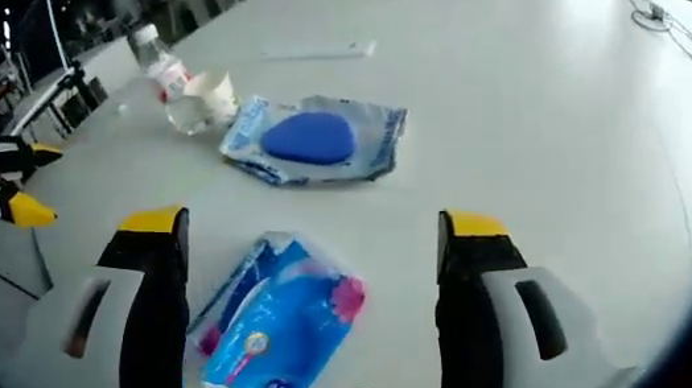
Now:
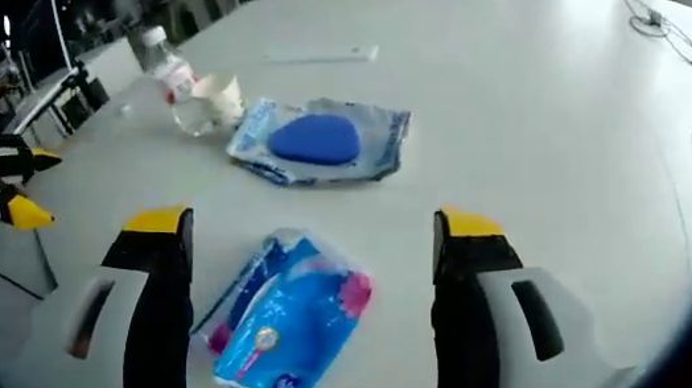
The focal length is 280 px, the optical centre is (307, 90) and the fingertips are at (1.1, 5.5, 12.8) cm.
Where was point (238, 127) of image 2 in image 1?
[231, 125]
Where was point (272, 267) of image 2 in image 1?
[263, 269]
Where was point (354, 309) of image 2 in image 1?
[347, 314]
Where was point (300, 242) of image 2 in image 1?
[290, 245]
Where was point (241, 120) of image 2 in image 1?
[234, 119]
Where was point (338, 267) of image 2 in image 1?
[329, 271]
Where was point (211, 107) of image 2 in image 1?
[203, 106]
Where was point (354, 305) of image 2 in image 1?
[347, 310]
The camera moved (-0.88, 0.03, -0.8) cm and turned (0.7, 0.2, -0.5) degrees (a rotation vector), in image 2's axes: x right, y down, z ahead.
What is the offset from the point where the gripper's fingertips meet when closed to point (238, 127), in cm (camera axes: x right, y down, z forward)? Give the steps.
In image 1: (231, 125)
Lens distortion: small
With the camera's turn undone = (231, 125) rotated by (-0.7, -0.2, 0.5) degrees = (230, 128)
Disparity in x = 230 - 238 = -8 px, too small to triangulate
Estimated depth ~ 37.5 cm
Right of the camera ~ -9.5 cm
Down from the camera ~ 5.1 cm
Offset = (right, down, depth) - fingertips = (-9.5, 5.1, 37.5) - (1.1, 5.5, 12.8) = (-10.6, -0.4, 24.7) cm
Would the fingertips close on that exact spot? no
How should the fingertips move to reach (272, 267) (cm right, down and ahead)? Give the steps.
In image 1: (263, 269)
Lens distortion: too large to triangulate
Estimated depth ~ 19.8 cm
Right of the camera ~ -2.9 cm
Down from the camera ~ 14.7 cm
Offset = (right, down, depth) - fingertips = (-2.9, 14.7, 19.8) - (1.1, 5.5, 12.8) = (-4.0, 9.2, 7.0) cm
Would the fingertips close on that exact spot? no
